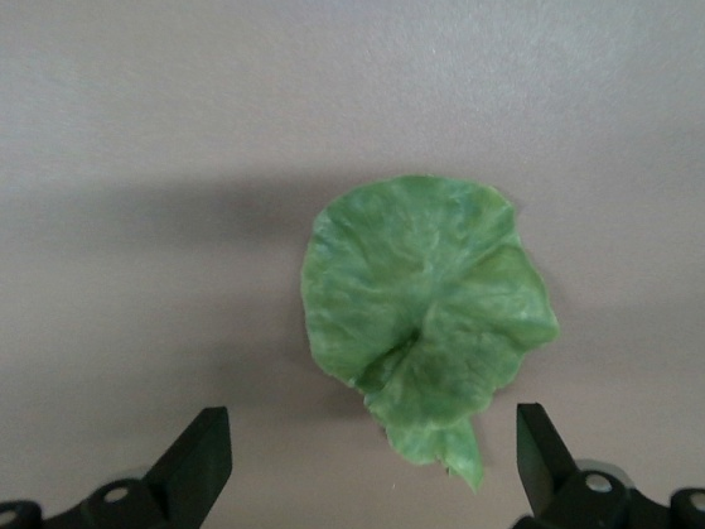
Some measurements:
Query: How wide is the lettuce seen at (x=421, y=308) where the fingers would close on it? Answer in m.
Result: 0.108 m
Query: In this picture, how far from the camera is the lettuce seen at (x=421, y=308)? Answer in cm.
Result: 21.3 cm
